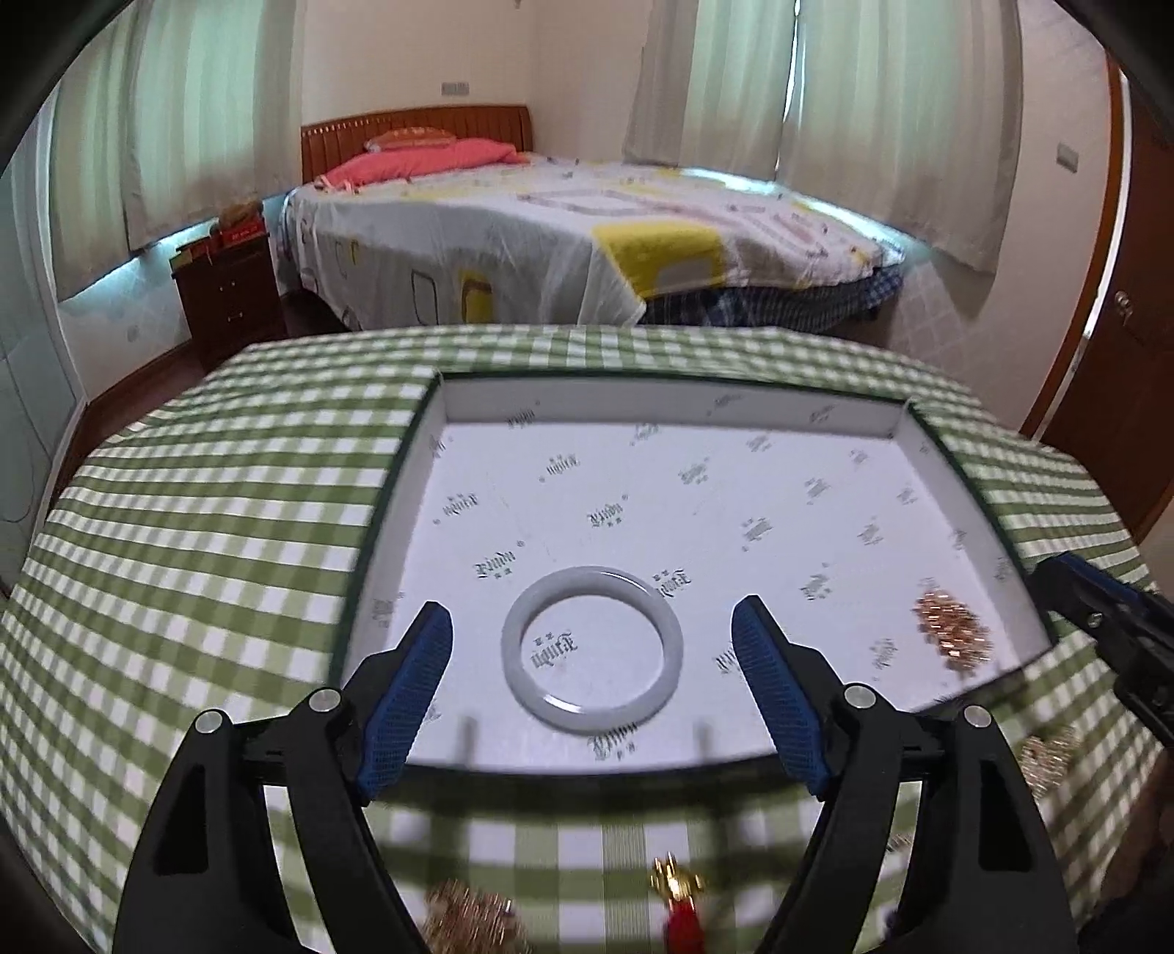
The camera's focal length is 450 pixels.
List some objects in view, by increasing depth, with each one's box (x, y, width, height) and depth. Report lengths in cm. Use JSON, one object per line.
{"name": "white jade bangle", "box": [501, 567, 182, 168], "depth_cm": 18.3}
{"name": "bed", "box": [282, 106, 621, 226], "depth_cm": 45.1}
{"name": "red pillow", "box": [315, 139, 214, 52], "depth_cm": 133.0}
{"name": "red pillow", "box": [365, 126, 92, 26], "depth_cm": 141.3}

